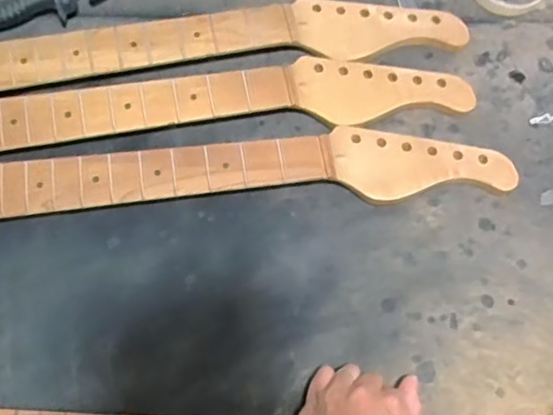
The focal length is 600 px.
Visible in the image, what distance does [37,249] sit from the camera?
523 millimetres

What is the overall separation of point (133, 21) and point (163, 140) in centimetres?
12.7

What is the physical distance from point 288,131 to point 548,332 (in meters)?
0.300

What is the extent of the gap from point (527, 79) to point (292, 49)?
0.242 metres

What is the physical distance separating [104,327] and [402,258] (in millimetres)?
273

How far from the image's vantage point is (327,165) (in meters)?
0.550

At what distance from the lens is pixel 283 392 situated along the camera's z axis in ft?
1.651

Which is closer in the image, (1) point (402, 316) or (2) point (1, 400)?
(2) point (1, 400)

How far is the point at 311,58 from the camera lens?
0.595 metres

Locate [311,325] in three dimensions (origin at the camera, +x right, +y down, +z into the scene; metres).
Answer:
(0.030, 0.105, 0.525)

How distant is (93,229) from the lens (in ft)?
1.750

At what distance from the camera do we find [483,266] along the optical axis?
0.561m

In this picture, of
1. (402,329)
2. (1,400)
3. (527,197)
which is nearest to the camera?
(1,400)

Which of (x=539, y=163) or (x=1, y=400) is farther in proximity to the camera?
(x=539, y=163)

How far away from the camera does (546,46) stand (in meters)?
0.642

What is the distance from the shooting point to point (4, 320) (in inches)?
19.81

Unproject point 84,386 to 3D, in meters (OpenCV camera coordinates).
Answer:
(-0.160, 0.149, 0.487)

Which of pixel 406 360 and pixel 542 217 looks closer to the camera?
pixel 406 360

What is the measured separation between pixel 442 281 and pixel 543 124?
0.646 feet

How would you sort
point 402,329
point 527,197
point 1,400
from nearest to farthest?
point 1,400 → point 402,329 → point 527,197

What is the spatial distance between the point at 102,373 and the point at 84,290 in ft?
0.242

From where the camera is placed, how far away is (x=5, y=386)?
483mm

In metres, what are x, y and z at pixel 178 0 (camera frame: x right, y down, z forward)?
(-0.102, -0.214, 0.630)
